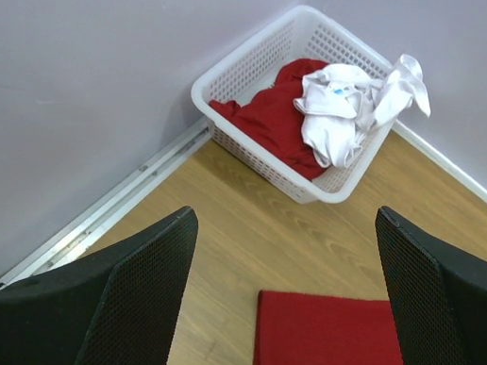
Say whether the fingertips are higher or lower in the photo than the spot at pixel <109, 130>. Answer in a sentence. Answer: In the photo, the fingertips appear lower than the spot at pixel <109, 130>.
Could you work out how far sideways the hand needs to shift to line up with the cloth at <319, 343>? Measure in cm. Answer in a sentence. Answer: The horizontal offset in the image from the tool tip to the cloth at <319, 343> is 3.3 cm to the right.
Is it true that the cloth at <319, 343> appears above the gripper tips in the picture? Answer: No.
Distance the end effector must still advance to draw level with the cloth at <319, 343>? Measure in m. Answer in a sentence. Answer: The remaining forward travel before the fingers are even with the cloth at <319, 343> is 0.056 m.
